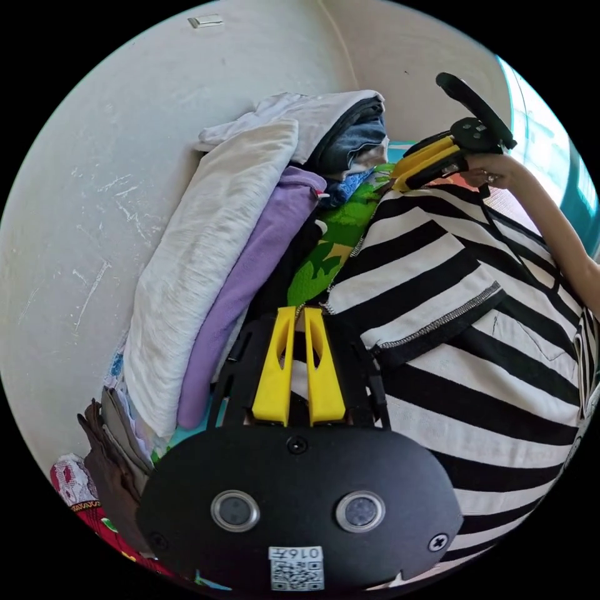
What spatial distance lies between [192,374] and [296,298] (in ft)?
0.676

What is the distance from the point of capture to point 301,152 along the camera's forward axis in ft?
0.814

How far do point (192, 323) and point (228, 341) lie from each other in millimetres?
60

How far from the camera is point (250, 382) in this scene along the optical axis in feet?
0.233

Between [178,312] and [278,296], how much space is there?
149 mm

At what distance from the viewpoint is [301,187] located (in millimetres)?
254

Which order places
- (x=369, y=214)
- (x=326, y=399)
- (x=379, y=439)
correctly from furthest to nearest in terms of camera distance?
1. (x=369, y=214)
2. (x=326, y=399)
3. (x=379, y=439)

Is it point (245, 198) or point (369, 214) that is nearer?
point (245, 198)

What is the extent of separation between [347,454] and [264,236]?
26.0 cm

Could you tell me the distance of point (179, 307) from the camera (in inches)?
8.35

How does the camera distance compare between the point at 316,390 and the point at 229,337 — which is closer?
the point at 316,390

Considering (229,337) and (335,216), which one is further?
(335,216)

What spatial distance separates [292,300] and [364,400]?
24.3 cm

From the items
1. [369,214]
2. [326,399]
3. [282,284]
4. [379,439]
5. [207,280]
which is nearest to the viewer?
[379,439]

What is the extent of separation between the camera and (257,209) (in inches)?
9.31

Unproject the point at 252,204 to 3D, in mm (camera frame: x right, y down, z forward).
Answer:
(-74, -154, 232)

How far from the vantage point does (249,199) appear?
0.230 metres

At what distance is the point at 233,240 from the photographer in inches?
9.00

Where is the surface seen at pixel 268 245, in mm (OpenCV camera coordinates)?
(-49, -91, 245)

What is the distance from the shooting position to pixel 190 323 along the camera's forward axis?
212mm

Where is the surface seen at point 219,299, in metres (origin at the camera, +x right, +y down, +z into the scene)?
(-0.116, -0.011, 0.231)

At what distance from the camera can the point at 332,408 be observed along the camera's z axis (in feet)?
0.204

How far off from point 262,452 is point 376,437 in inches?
1.47
